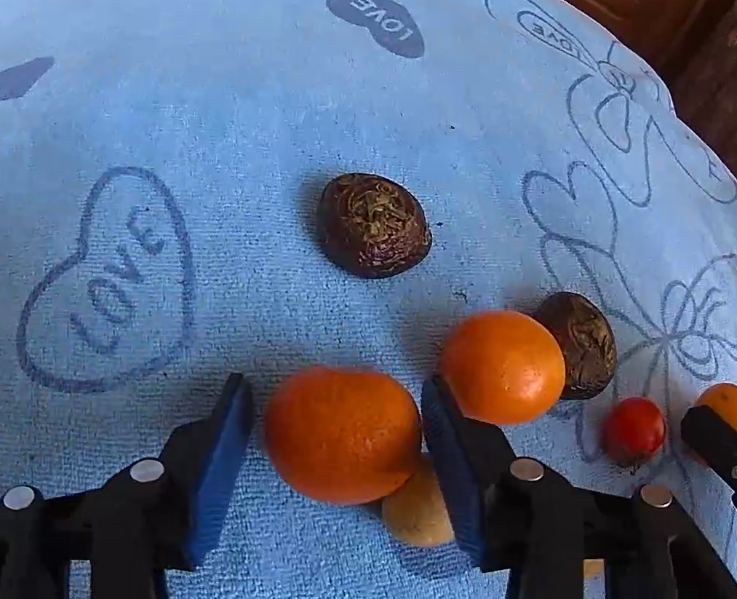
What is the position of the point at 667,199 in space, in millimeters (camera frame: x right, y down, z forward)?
(222, -69, 271)

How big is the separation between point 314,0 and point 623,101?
26.6cm

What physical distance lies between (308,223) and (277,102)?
0.066 m

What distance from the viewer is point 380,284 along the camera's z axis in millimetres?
159

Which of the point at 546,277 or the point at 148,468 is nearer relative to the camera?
the point at 148,468

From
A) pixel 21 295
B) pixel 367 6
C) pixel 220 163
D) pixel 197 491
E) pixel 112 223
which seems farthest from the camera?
pixel 367 6

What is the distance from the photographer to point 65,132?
13.9cm

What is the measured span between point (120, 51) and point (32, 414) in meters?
0.171

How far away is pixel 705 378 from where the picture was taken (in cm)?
20.2

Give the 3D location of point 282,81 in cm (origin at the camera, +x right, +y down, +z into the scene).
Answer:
(-3.9, -10.2, 19.0)

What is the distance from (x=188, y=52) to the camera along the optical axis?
181mm

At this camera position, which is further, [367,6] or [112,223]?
[367,6]

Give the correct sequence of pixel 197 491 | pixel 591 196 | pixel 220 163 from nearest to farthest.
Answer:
pixel 197 491
pixel 220 163
pixel 591 196

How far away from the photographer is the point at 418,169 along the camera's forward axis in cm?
19.1

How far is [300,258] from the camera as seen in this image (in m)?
0.152

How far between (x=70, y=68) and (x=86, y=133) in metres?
0.052

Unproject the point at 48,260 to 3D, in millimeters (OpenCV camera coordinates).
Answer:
(-103, -11, 118)

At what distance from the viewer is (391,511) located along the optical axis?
0.352ft

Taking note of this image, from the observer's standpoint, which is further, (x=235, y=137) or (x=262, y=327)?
(x=235, y=137)

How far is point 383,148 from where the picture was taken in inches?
7.45

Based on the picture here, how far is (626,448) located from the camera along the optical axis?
0.478ft

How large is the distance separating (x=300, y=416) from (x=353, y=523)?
0.044 meters

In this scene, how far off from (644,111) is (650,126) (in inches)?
0.67
